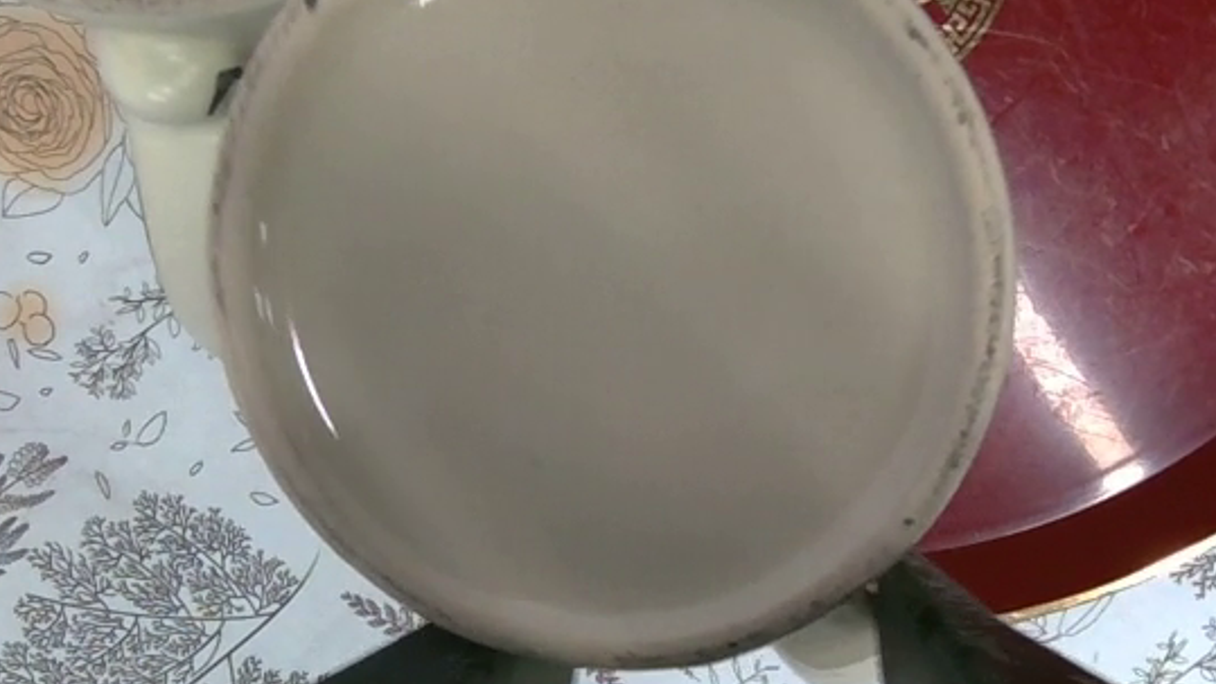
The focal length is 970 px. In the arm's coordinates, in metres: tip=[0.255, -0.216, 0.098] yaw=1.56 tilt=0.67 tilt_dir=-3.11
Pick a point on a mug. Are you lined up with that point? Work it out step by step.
Mug: pixel (583, 217)
Spot straight below the gripper: (740, 436)
Error right in the picture ≈ -0.011 m
Error up in the picture ≈ 0.049 m
Picture right, in the arm's axes = (cos(yaw), sin(yaw)) = (cos(1.56), sin(1.56)) = (0.011, 1.000)
Picture up, in the arm's axes = (-sin(yaw), cos(yaw)) = (-1.000, 0.011)
Move = error right * picture right + error up * picture up = -0.011 * (0.011, 1.000) + 0.049 * (-1.000, 0.011) = (-0.049, -0.010) m
New position = tip + move = (0.255, -0.216) + (-0.049, -0.010) = (0.206, -0.226) m
Distance to move = sqrt((-0.049)^2 + (-0.010)^2) = 0.050 m
Lined up (within 0.02 m)? 0.050 >= 0.02, so no
